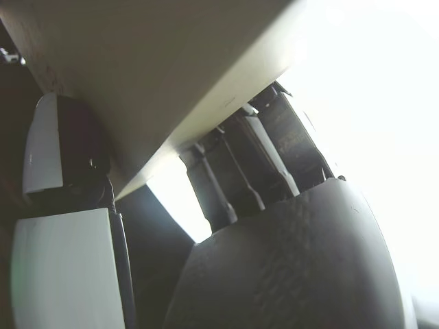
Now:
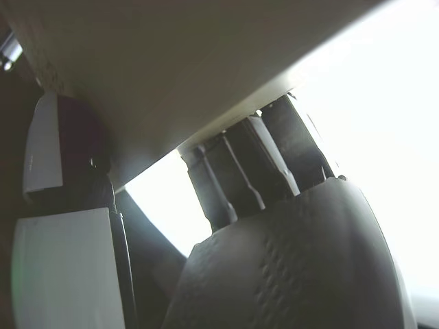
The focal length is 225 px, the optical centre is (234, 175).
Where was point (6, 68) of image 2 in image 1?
[24, 62]
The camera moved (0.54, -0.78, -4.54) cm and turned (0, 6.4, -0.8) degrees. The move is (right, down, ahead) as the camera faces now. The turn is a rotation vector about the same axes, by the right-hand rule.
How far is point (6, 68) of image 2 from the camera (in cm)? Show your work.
Match in image 1: (24, 62)
Lens distortion: too large to triangulate
Depth ≈ 33.6 cm
